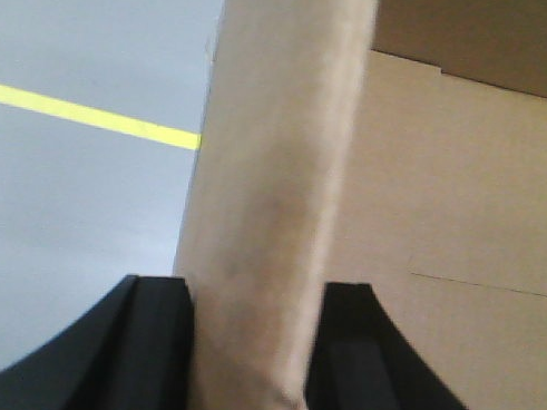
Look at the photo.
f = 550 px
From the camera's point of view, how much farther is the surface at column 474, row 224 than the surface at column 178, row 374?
26.6 cm
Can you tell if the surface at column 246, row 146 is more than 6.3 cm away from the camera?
Yes
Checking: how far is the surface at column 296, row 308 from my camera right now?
7.0 cm
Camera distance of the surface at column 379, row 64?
34.4 cm
